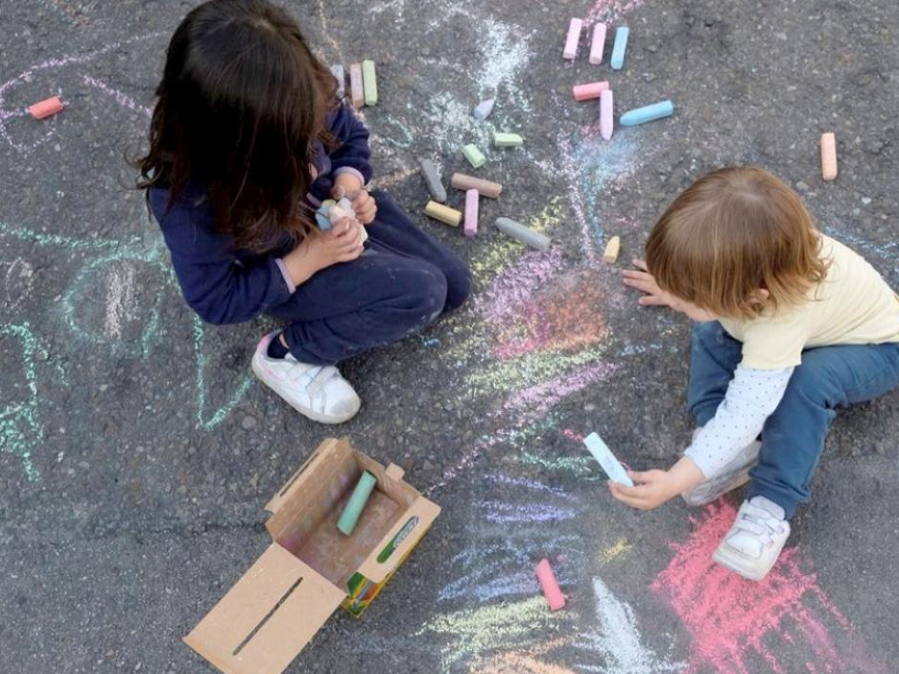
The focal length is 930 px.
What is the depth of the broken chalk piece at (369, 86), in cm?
355.9
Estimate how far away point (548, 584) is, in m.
2.658
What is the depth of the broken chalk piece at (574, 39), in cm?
359.4
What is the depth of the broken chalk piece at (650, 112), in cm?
342.0
